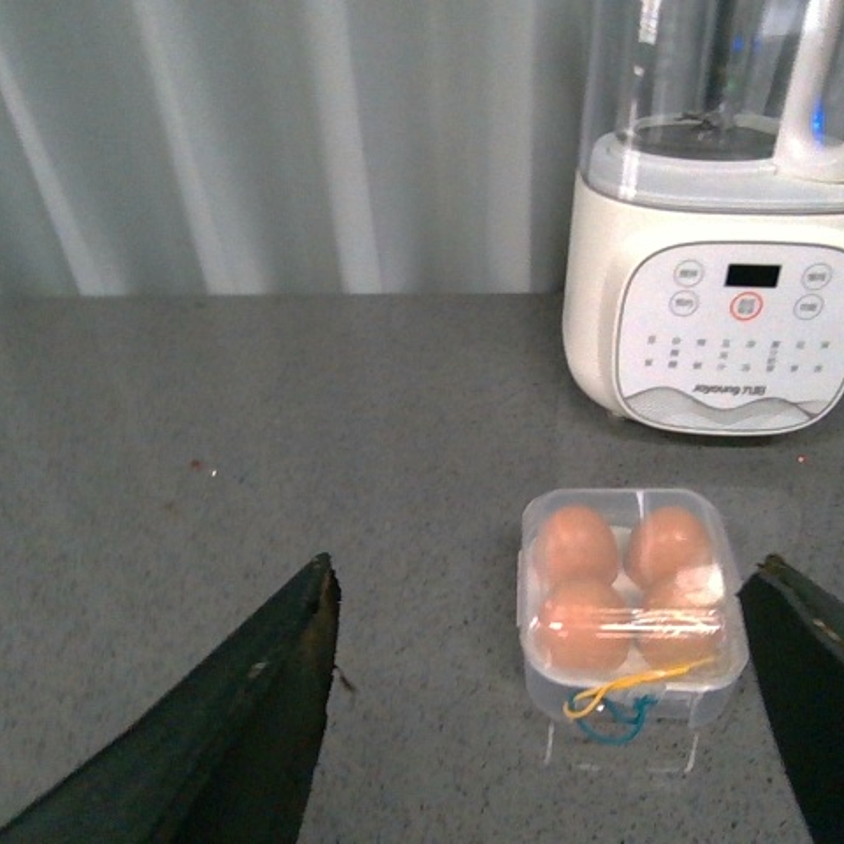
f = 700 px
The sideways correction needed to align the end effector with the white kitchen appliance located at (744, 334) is 16 centimeters to the right.
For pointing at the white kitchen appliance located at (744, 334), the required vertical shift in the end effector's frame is down.
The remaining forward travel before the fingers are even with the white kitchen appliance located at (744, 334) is 33 centimeters.
